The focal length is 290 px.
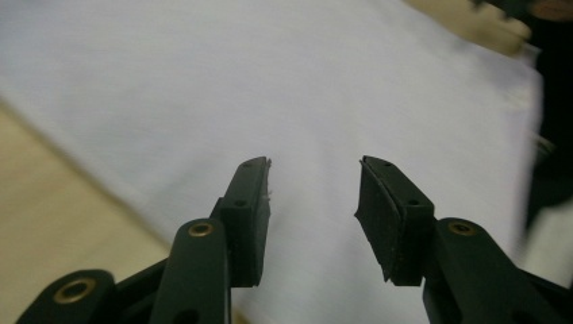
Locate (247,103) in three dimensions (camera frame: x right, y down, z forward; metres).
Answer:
(-0.028, -0.043, 0.213)

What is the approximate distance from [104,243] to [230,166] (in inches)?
3.01

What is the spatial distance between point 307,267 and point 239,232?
0.10 meters

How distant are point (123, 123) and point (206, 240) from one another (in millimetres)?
144

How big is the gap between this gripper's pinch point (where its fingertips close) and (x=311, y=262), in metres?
0.07

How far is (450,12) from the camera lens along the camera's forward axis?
400 mm

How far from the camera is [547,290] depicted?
0.06m

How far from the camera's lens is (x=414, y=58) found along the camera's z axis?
1.045 feet

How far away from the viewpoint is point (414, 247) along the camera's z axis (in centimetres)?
7.5

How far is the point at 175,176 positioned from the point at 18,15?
0.523 ft

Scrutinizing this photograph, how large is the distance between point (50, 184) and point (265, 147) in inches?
4.58

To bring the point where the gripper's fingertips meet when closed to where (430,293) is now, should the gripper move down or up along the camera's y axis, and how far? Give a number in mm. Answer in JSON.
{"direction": "down", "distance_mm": 24}

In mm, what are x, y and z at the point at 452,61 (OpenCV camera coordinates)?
(192, -117, 339)

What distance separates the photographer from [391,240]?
0.08 meters

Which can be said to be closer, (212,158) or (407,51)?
(212,158)

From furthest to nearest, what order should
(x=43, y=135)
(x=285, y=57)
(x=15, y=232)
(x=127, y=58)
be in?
1. (x=285, y=57)
2. (x=127, y=58)
3. (x=43, y=135)
4. (x=15, y=232)

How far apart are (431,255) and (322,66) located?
221mm

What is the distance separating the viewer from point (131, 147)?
0.17m

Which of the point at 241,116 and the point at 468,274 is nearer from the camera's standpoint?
the point at 468,274

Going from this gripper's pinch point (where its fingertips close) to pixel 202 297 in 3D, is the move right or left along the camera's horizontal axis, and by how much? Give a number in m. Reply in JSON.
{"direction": "left", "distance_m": 0.024}

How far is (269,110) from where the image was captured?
216 millimetres

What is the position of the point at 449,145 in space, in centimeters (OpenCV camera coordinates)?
(14.2, -1.5, 25.5)

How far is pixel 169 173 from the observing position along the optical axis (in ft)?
0.55

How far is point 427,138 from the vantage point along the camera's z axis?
9.91 inches

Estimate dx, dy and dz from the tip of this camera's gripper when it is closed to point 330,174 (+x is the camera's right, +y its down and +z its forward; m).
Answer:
(0.020, 0.001, 0.087)

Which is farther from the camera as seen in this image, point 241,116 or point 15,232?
point 241,116

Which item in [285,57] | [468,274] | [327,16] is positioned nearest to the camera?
[468,274]
